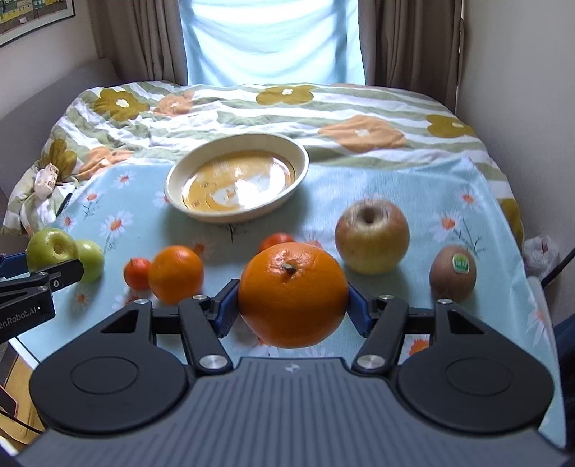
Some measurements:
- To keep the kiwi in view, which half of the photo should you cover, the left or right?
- Left
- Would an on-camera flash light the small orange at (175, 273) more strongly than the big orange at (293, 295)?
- No
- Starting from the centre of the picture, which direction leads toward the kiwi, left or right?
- Right
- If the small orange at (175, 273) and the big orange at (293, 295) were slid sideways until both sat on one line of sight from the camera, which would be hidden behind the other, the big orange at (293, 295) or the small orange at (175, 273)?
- The small orange
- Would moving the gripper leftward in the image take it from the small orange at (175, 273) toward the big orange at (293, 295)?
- No
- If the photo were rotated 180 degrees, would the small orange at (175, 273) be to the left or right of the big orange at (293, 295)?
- Right
